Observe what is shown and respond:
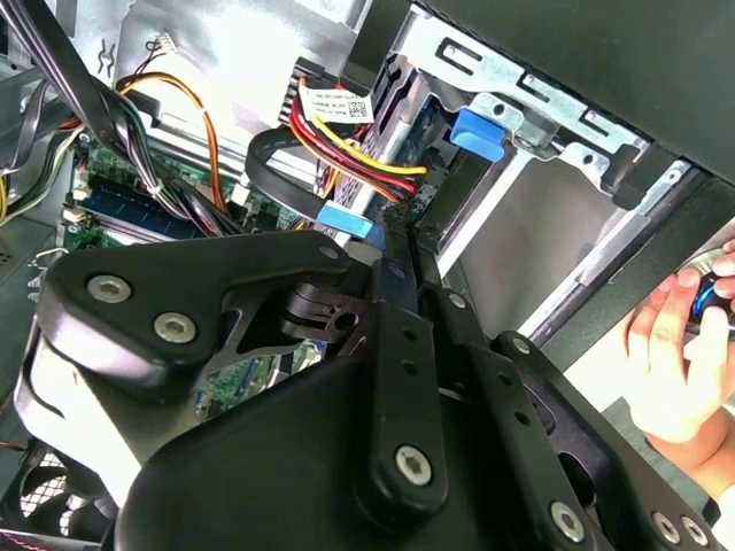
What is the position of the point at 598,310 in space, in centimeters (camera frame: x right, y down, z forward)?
(8.5, 1.4, 16.6)

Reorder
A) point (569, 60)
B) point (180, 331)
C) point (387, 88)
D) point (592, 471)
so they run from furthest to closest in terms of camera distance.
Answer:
point (387, 88), point (569, 60), point (592, 471), point (180, 331)

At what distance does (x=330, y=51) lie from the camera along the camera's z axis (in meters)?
0.27

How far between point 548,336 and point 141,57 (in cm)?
26.4

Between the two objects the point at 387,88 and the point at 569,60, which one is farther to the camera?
the point at 387,88

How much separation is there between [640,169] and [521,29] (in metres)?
0.06

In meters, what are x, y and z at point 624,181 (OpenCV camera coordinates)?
(0.080, -0.028, 0.141)

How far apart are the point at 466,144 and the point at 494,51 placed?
0.03m

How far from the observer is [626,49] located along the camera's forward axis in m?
0.11

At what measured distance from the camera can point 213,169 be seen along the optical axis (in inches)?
10.52

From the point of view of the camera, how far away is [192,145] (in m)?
0.29

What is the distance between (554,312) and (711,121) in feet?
0.26

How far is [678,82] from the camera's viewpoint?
0.387 ft

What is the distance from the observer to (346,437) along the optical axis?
0.07 m

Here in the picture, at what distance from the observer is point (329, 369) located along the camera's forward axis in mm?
84

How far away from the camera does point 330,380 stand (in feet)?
0.27

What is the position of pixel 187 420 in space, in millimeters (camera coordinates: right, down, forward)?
(-27, 23, 70)

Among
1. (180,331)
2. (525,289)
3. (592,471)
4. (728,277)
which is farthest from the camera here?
(728,277)

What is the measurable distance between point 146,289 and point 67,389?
0.063ft

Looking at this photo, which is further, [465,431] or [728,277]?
[728,277]

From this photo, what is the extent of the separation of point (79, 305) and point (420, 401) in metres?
0.05

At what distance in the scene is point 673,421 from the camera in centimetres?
40.5

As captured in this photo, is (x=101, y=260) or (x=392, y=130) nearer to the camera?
(x=101, y=260)
